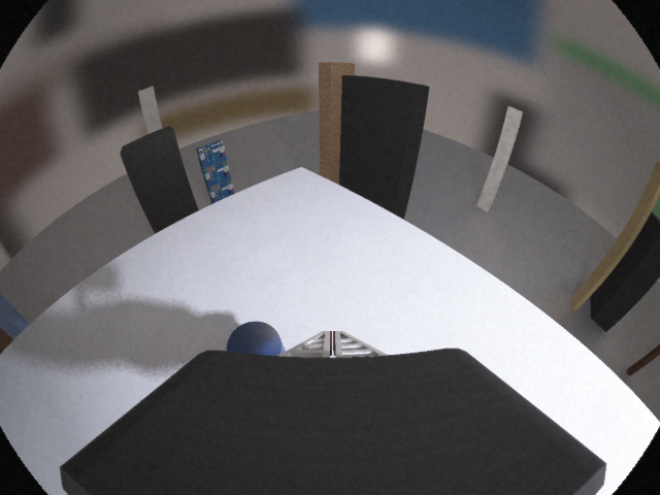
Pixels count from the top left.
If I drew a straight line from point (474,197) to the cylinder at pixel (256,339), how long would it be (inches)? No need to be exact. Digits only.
101

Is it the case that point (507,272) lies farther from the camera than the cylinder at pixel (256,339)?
Yes

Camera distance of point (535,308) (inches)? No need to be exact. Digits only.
9

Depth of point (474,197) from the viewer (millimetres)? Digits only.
2095

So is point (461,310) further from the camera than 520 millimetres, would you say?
No

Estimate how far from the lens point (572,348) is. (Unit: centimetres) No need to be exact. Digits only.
17

